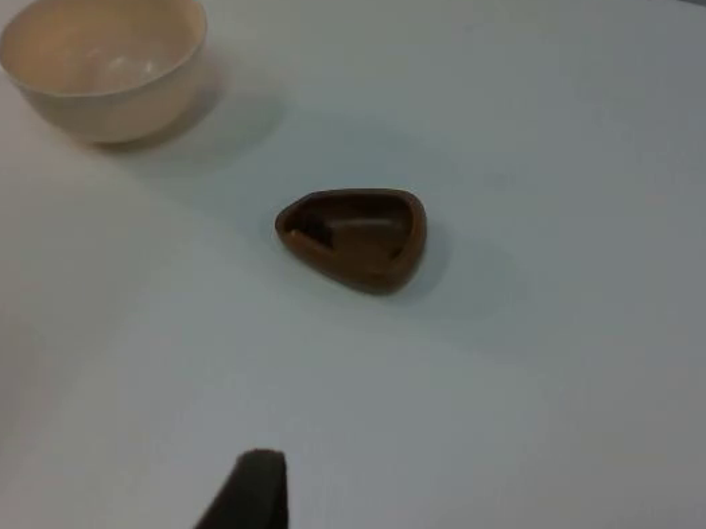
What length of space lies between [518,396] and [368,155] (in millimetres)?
217

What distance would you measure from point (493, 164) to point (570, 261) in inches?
3.86

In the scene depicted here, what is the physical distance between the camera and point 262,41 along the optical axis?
683mm

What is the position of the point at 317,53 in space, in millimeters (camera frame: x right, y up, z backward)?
(-29, 171, -669)

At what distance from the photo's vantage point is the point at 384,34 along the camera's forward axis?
0.684 m

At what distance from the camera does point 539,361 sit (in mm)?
463

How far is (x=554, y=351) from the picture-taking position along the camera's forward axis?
468mm

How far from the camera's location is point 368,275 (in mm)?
488

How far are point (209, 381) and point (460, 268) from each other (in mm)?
168

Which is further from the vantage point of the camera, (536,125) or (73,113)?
(536,125)

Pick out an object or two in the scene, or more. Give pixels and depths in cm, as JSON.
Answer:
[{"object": "bowl", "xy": [104, 58], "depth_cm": 64.0}, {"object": "cup", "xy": [352, 237], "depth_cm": 52.5}]

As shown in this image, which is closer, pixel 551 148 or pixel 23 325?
pixel 23 325

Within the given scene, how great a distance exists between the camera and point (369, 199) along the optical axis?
52.4 centimetres

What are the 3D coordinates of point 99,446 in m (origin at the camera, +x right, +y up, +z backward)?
(-0.135, -0.097, -0.432)

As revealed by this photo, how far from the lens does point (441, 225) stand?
1.760 feet

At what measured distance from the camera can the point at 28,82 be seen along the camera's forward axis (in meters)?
0.583

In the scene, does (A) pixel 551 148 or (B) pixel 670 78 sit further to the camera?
(B) pixel 670 78

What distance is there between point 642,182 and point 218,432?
1.062 ft
